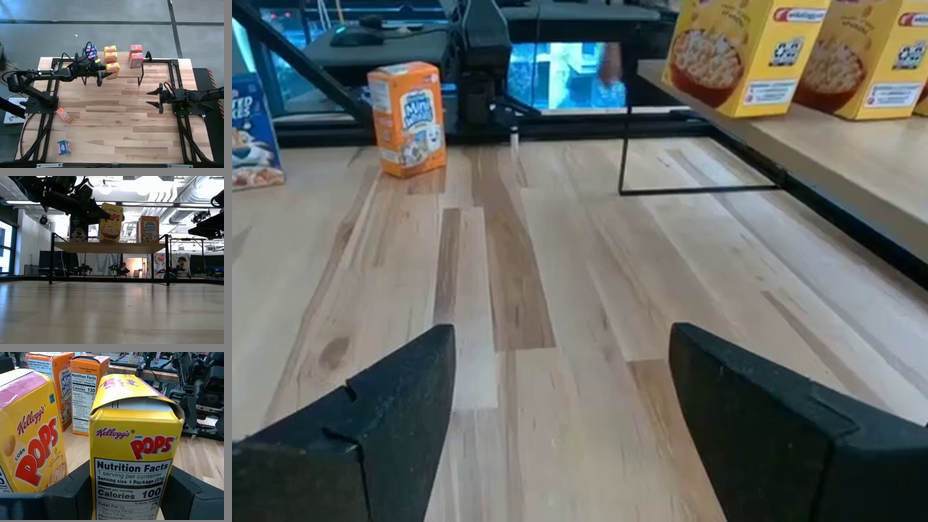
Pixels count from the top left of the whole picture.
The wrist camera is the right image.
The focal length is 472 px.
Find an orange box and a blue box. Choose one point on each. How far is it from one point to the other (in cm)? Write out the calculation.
Orange box: pixel (406, 118), depth ~ 55.6 cm
Blue box: pixel (234, 130), depth ~ 52.3 cm
Offset across the image ~ 18.8 cm
Depth offset = 55.6 - 52.3 = 3.3 cm
Straight-line distance = sqrt(offset across the image**2 + depth offset**2) = sqrt(18.8**2 + 3.3**2) = 19.1 cm
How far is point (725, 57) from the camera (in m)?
0.273
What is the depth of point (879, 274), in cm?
41.1
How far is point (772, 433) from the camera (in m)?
0.068
